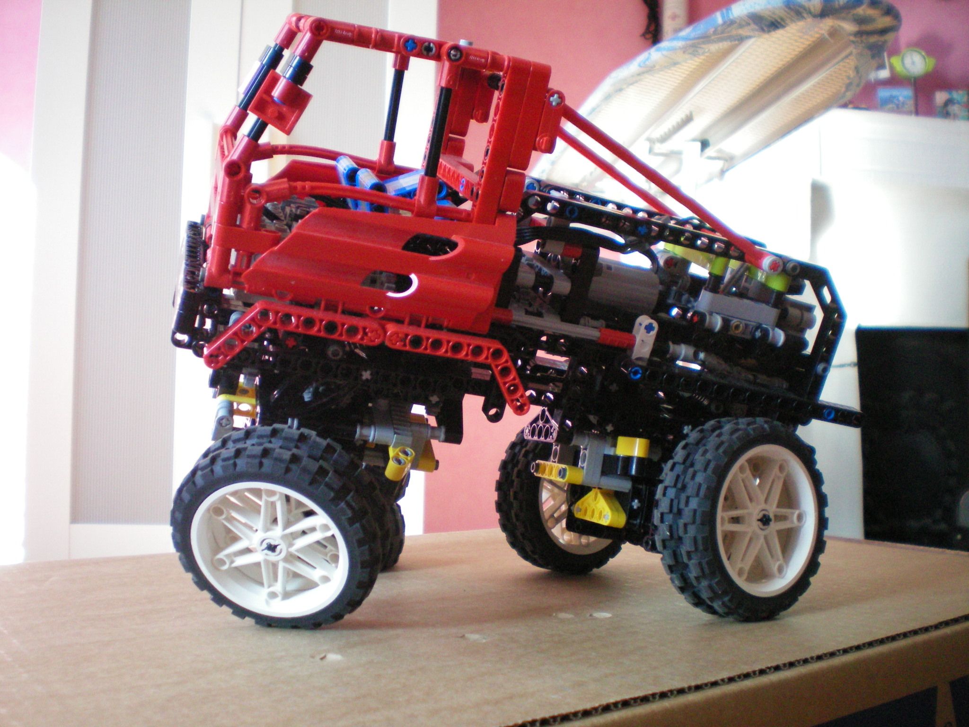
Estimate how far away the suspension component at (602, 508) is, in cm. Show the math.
Edge pixels: (572, 507), (626, 520)
True size ≈ 2.6 cm
Apparent size = √((626 − 572)² + (520 − 507)²) = 56 px
Focal length ≈ 1060 px
Depth = focal length × true size / apparent size = 1060 × 2.6 / 56 = 49.2 cm
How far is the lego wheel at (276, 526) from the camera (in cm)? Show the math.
Edge pixels: (171, 525), (379, 525)
True size ≈ 8.0 cm
Apparent size = 379 − 171 = 208 px
Depth = focal length × true size / apparent size = 1060 × 8.0 / 208 = 40.8 cm
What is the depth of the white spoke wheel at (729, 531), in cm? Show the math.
Edge pixels: (739, 417), (740, 620)
True size ≈ 8.5 cm
Apparent size = √((740 − 739)² + (620 − 417)²) = 203 px
Depth = focal length × true size / apparent size = 1060 × 8.5 / 203 = 44.4 cm
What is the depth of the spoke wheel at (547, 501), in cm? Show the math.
Edge pixels: (511, 443), (599, 567)
True size ≈ 7.8 cm
Apparent size = √((599 − 511)² + (567 − 443)²) = 152 px
Depth = focal length × true size / apparent size = 1060 × 7.8 / 152 = 54.4 cm
